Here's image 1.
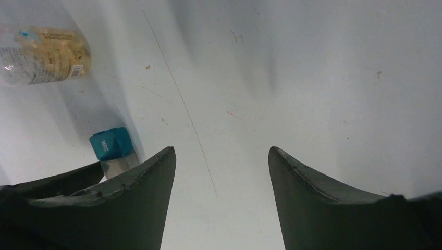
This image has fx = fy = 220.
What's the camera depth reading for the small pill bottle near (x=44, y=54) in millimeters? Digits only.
190
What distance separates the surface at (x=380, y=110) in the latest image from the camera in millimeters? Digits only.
155
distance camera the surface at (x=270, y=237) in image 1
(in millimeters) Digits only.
221
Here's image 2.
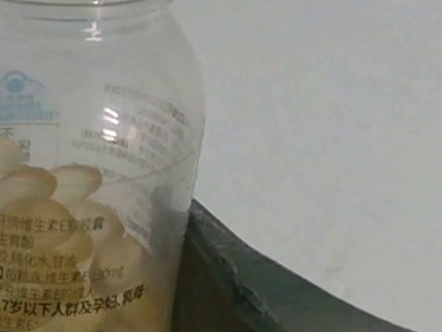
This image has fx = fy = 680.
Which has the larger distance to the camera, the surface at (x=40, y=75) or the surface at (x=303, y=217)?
surface at (x=303, y=217)
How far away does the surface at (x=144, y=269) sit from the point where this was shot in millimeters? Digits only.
105
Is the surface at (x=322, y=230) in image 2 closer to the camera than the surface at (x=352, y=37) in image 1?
no
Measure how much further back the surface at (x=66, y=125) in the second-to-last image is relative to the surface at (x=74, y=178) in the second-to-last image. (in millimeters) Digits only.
59
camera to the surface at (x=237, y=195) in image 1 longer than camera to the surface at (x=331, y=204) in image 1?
yes
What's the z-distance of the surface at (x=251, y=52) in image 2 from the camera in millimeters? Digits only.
190
